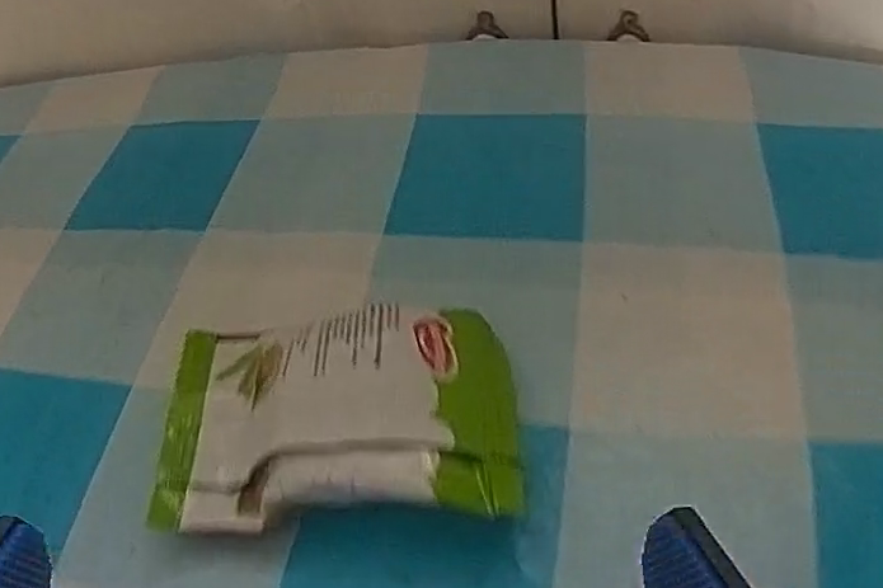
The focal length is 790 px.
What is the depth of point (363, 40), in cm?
29.3
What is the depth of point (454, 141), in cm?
24.0
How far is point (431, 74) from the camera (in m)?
0.27
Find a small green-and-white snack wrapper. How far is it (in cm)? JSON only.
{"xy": [380, 399], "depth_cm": 15.9}
